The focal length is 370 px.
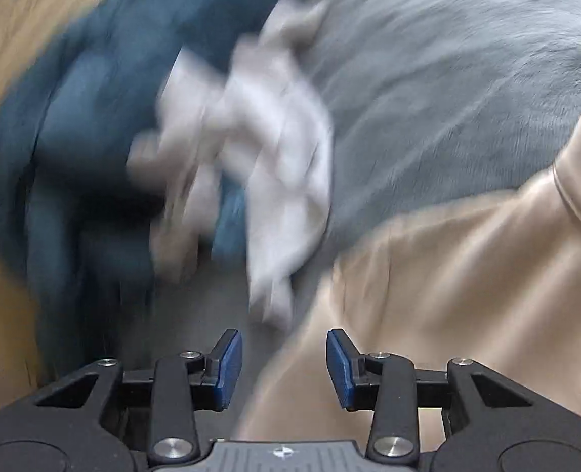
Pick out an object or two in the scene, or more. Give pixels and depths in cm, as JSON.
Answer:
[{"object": "dark blue duvet", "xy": [85, 129], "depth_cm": 55.4}, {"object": "grey fleece bed cover", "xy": [464, 28], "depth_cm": 29.8}, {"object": "crumpled white shirt", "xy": [257, 155], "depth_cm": 44.3}, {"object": "beige garment", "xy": [515, 256], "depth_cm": 17.9}]

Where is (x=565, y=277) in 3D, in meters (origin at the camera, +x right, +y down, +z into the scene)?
(0.142, 0.020, 0.157)

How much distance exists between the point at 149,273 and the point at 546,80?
599 millimetres

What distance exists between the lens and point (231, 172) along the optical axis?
461 mm

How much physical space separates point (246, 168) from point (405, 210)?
0.728 ft

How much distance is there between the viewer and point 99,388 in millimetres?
73

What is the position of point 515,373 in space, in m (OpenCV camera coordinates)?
(0.120, 0.071, 0.164)

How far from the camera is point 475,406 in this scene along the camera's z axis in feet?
0.218

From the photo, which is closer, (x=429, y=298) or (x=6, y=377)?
(x=429, y=298)

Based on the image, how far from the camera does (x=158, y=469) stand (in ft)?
0.173

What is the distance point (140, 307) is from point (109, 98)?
1.198 feet

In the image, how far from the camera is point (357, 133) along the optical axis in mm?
372

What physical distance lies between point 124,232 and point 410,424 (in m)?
0.658

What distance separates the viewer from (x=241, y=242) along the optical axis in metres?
0.440

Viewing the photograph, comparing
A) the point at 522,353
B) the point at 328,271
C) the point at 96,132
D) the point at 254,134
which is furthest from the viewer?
the point at 96,132

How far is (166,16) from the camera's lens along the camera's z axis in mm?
575

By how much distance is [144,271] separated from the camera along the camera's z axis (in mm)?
597

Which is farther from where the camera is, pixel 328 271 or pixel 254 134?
pixel 254 134
